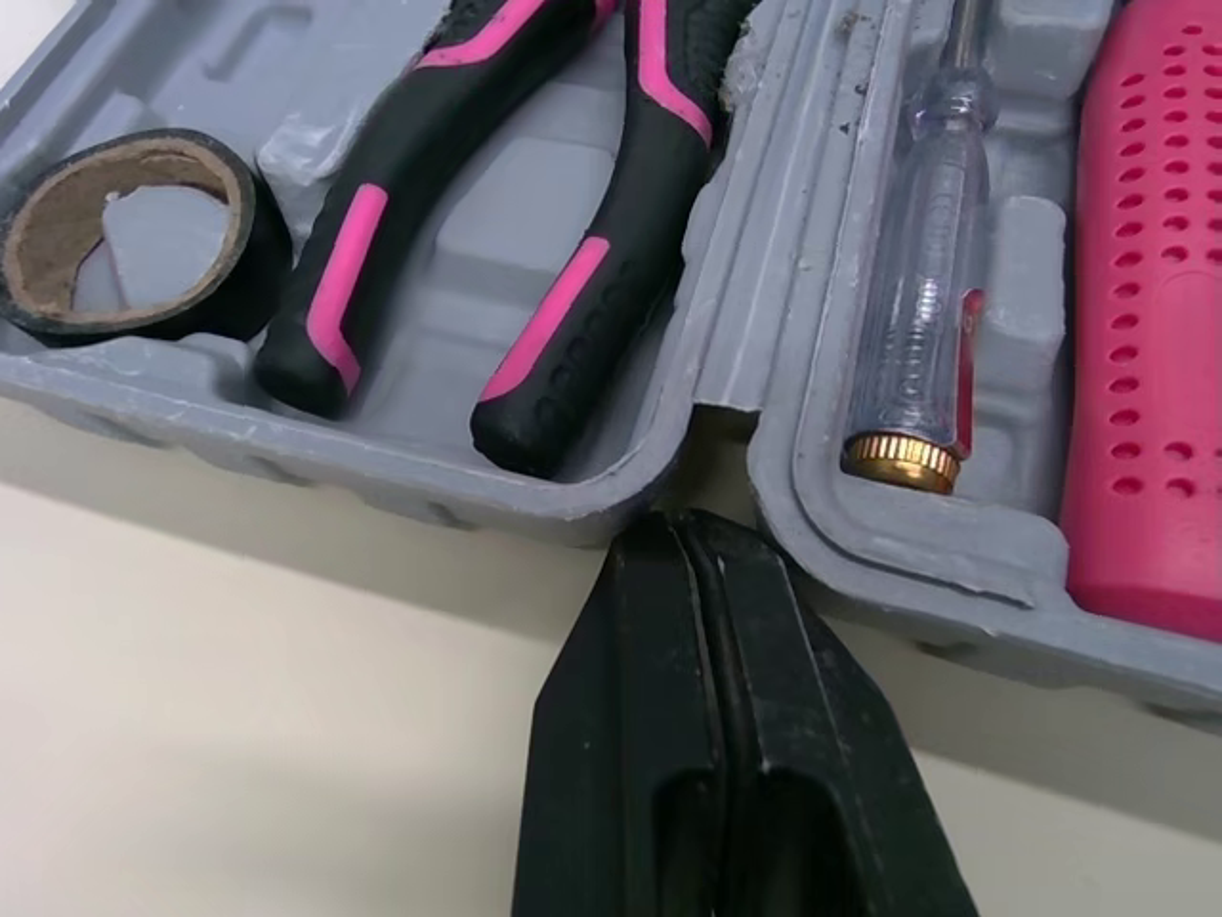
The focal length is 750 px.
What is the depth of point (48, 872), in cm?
9.0
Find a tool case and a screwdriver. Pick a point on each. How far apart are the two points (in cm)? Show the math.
Tool case: at (478, 486), depth ≈ 8.2 cm
Screwdriver: at (919, 287), depth ≈ 9.6 cm
Difference in the image plane ≈ 5.9 cm
Depth difference = 9.6 - 8.2 = 1.4 cm
Straight-line distance = √(difference in the image plane² + depth difference²) = √(5.9² + 1.4²) = 6.1 cm
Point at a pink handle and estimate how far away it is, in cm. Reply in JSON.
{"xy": [1146, 323], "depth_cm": 8.8}
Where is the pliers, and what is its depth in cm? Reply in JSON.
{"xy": [571, 323], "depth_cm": 9.1}
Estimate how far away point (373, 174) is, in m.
0.105
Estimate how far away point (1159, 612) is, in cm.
7.4
